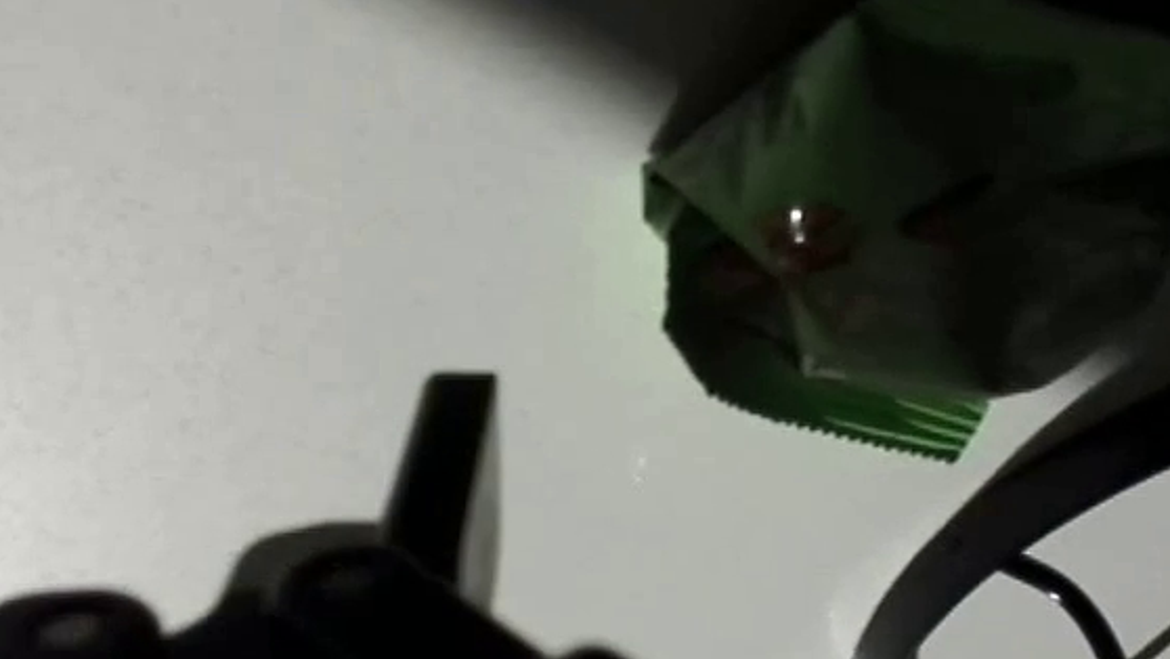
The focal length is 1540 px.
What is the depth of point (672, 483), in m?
0.278
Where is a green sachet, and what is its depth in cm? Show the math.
Position in the image: (921, 208)
Edges: (702, 383), (1162, 37)
Size in the image = √((1162 - 702)² + (383 - 37)²) = 576 px
Actual size ≈ 8.1 cm
Distance from the camera = focal length · actual size / size in the image = 1540 · 8.1 / 576 = 21.7 cm
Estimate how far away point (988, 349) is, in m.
0.229
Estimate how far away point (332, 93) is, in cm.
21.6
